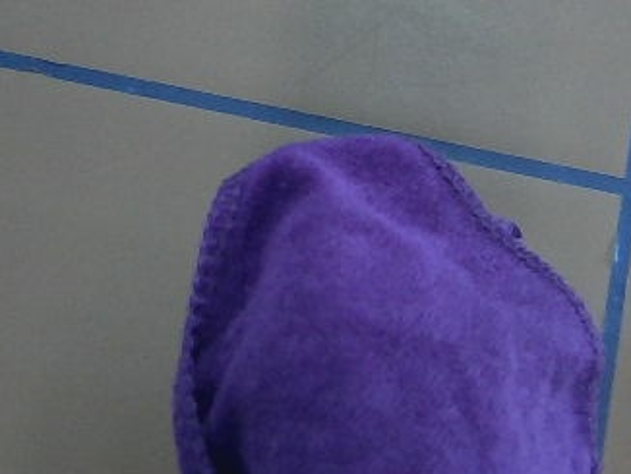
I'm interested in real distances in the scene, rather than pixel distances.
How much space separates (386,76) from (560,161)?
11.2 cm

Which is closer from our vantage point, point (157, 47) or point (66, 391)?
point (66, 391)

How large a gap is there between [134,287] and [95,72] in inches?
5.07

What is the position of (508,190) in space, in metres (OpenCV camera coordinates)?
(0.110, -0.026, 0.505)

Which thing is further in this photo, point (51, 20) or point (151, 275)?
point (51, 20)

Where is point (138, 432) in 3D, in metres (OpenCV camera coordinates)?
(-0.093, 0.103, 0.479)

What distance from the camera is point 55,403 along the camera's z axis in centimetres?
48.3

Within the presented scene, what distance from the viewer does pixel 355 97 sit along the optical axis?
0.518m

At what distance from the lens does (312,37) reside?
20.72 inches

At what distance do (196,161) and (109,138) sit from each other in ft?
0.169

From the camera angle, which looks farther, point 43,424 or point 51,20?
point 51,20

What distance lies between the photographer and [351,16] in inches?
20.81

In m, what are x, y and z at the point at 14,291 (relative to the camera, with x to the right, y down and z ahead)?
(-0.163, 0.029, 0.496)

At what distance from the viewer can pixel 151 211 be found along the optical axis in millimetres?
504

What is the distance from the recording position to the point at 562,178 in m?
0.506

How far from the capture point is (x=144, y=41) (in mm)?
527

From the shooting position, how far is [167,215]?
504 mm

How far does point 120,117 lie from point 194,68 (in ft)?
0.166

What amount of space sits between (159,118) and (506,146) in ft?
0.655

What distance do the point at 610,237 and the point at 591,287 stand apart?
3.2 centimetres

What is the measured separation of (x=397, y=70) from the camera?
52.1 cm
